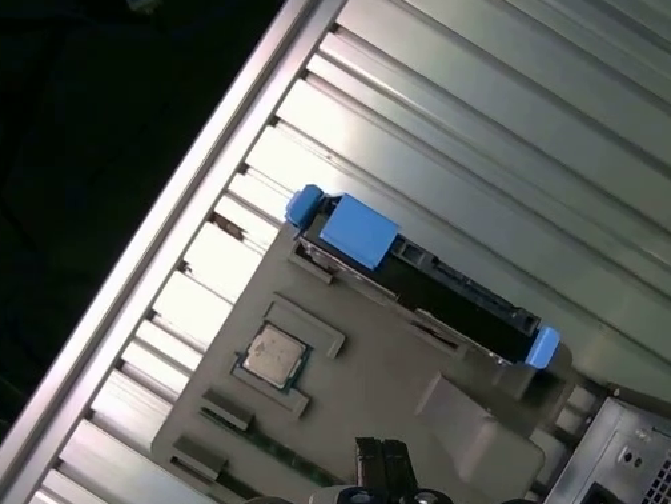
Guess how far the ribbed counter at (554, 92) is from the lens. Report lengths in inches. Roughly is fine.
15 in
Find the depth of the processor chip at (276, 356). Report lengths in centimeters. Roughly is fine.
35 cm
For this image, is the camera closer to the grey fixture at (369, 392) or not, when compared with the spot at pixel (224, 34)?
yes
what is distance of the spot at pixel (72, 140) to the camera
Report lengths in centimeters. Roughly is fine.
117 cm
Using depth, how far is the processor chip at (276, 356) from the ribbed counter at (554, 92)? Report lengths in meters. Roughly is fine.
0.27 m
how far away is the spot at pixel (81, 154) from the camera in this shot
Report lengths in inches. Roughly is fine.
46 in
